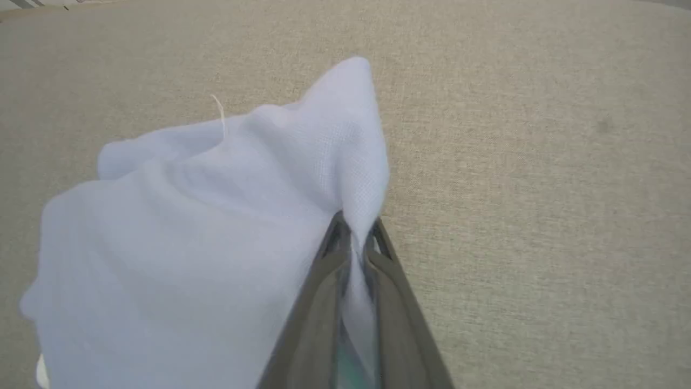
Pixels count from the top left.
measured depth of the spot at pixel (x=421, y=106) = 8 in.
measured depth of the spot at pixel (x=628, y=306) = 6 in.
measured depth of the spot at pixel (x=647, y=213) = 6 in.
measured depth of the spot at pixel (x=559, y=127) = 7 in.
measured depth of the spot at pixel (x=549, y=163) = 7 in.
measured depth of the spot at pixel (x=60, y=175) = 9 in.
